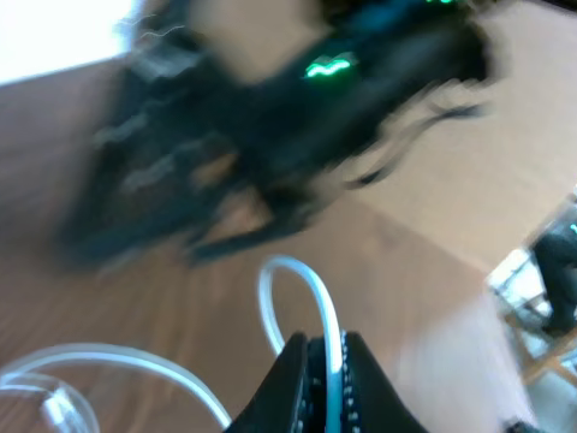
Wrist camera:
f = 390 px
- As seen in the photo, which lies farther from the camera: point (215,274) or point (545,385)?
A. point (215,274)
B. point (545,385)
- B
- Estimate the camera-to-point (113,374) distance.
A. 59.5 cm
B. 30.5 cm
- B
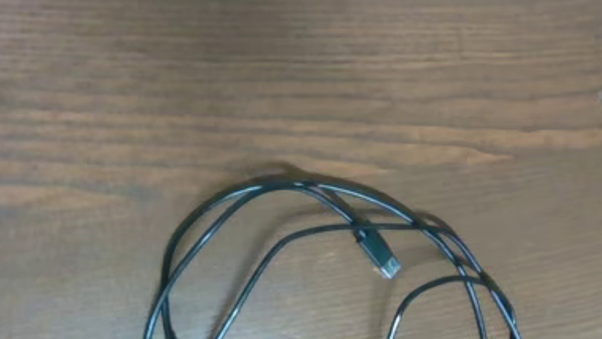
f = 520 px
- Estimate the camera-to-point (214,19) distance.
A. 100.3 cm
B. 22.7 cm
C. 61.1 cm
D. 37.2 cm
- D
